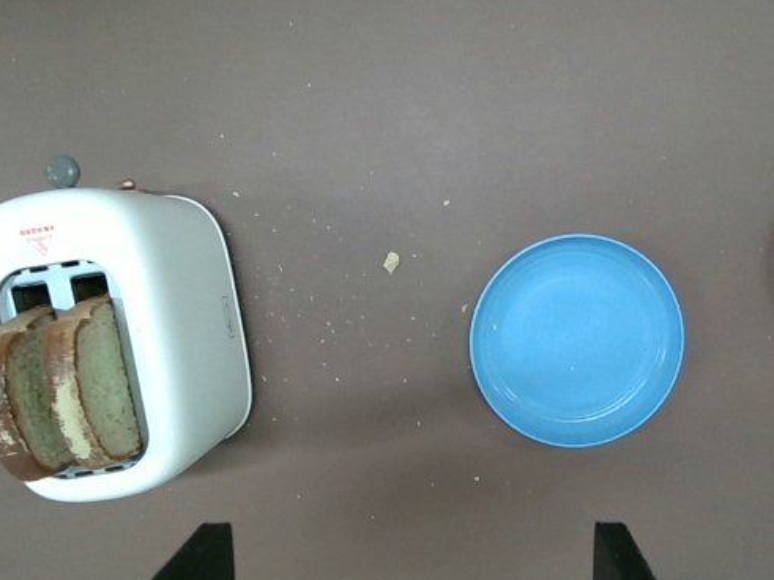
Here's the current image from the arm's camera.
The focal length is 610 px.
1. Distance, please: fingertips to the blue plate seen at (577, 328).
Straight-line range from the fingertips to the blue plate: 43.5cm.
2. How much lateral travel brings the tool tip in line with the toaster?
For the fingers to line up with the toaster, the hand should shift 25.4cm left.
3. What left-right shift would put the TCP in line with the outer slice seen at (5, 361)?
In the left-right direction, the outer slice seen at (5, 361) is displaced from the claw by 26.2cm left.
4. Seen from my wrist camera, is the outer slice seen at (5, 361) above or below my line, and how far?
In the end effector frame, the vertical misalignment between the approach axis and the outer slice seen at (5, 361) is 1.0cm up.
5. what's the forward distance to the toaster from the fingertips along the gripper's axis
For the fingertips to be even with the toaster, the arm must advance 25.5cm.
